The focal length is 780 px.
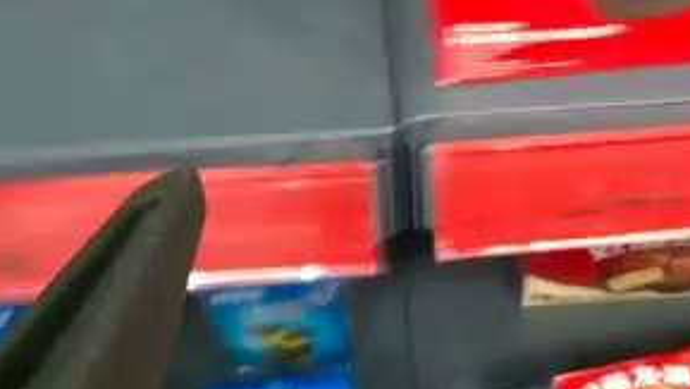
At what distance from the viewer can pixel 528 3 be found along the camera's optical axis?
0.227 meters

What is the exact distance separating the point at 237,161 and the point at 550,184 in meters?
0.098

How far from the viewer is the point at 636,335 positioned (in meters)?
0.612

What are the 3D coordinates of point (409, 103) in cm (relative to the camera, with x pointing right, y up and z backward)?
(2.1, 2.9, -24.9)

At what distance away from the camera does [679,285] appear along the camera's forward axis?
0.617 metres

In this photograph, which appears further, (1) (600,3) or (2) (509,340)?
(2) (509,340)

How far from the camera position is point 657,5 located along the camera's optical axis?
0.748ft

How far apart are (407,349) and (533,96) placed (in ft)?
1.380

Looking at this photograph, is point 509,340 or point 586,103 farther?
point 509,340

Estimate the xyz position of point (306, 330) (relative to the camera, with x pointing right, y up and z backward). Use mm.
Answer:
(-26, -99, -571)

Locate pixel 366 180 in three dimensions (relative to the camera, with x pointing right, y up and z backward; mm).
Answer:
(7, 4, -243)

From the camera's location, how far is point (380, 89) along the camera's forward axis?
0.256 m

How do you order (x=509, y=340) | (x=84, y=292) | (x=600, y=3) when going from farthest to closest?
(x=509, y=340)
(x=600, y=3)
(x=84, y=292)

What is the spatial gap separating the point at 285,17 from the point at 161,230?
0.619 ft

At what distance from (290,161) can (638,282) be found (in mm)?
456

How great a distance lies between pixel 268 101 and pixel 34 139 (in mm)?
73

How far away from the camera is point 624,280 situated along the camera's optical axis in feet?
2.013

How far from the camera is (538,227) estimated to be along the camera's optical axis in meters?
0.246

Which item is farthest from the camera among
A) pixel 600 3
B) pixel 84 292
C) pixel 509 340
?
pixel 509 340

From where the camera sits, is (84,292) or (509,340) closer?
(84,292)

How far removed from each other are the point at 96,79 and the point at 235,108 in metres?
0.051

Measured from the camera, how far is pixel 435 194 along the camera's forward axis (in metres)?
0.244

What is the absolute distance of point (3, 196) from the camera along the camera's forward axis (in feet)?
0.824
